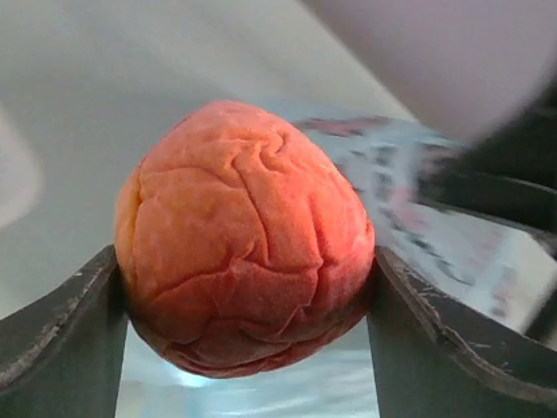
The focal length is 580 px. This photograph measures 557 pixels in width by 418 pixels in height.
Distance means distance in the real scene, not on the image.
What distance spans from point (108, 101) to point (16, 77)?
3.59 inches

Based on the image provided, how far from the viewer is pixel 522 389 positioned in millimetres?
60

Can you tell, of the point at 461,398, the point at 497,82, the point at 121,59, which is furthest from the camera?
the point at 497,82

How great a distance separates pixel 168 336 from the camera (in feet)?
0.384

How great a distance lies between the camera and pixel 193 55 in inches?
26.22

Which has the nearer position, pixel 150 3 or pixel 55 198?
pixel 55 198

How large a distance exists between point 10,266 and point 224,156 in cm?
41.7

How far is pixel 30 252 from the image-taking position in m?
0.484

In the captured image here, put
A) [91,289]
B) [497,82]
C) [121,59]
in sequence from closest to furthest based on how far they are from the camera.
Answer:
[91,289] → [121,59] → [497,82]

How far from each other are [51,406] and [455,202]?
27.1 centimetres

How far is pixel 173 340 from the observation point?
118 millimetres

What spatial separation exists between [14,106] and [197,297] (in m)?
0.510

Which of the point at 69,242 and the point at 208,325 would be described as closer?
the point at 208,325

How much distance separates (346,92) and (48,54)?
1.178ft

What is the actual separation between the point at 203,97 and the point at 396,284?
55.5 centimetres

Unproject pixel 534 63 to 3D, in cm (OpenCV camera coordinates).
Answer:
(31.4, -17.9, 71.1)

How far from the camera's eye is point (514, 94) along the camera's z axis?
74.6cm

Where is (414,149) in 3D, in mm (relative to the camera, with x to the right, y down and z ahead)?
(78, -34, 336)

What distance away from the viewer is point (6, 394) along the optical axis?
6.4 cm

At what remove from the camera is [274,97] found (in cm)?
68.3

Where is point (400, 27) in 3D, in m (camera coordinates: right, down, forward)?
(0.170, -0.253, 0.802)

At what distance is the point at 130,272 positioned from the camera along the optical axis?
0.119 m

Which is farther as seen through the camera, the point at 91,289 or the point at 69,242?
the point at 69,242
